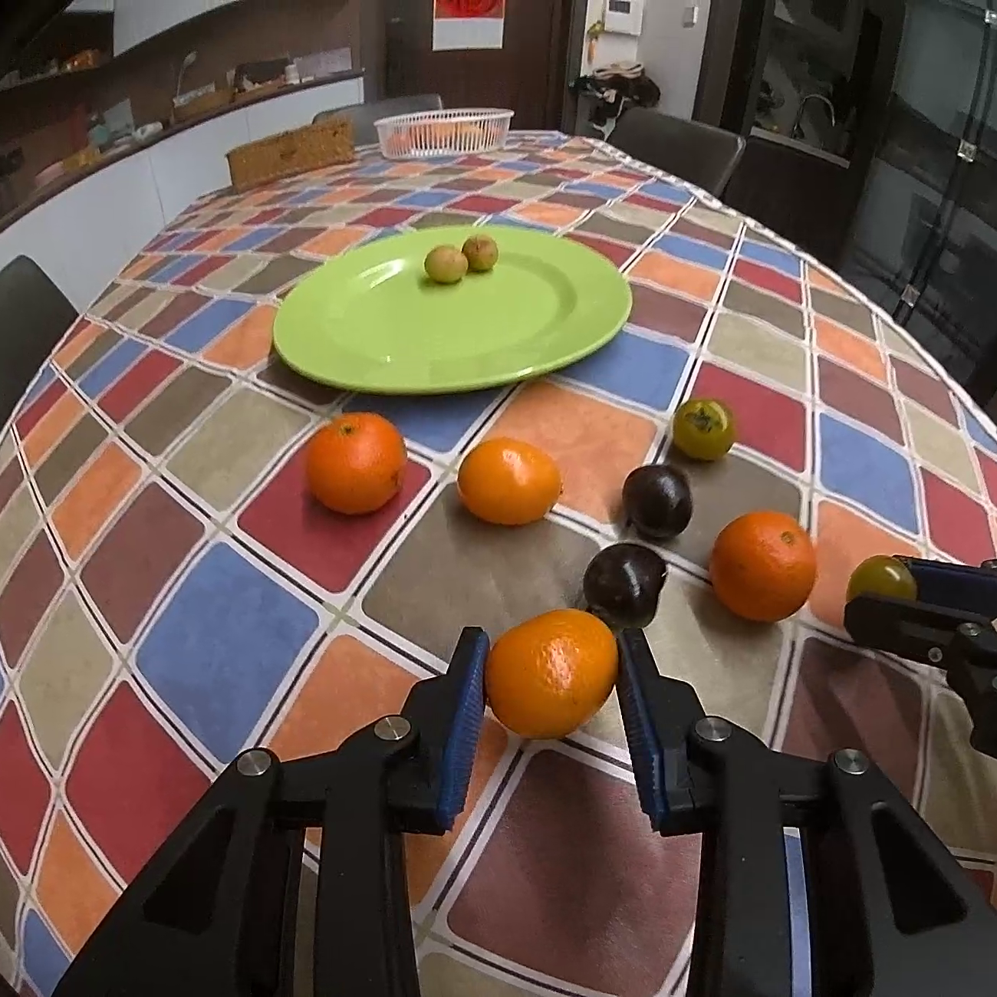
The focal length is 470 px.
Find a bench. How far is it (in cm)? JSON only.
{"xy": [197, 614], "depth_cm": 14.4}
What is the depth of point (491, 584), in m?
0.16
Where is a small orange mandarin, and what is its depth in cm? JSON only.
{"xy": [551, 672], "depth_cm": 10.0}
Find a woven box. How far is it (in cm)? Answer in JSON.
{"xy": [293, 154], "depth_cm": 57.7}
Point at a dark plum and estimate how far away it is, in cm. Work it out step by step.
Position in the image: (624, 584)
Edge pixels: (584, 574), (660, 595)
Size in pixels = √((660 - 584)² + (595 - 574)²) = 79 px
True size ≈ 2.5 cm
Depth = focal length · true size / size in pixels = 470 · 2.5 / 79 = 14.9 cm
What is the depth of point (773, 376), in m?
0.26
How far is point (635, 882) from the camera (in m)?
0.11
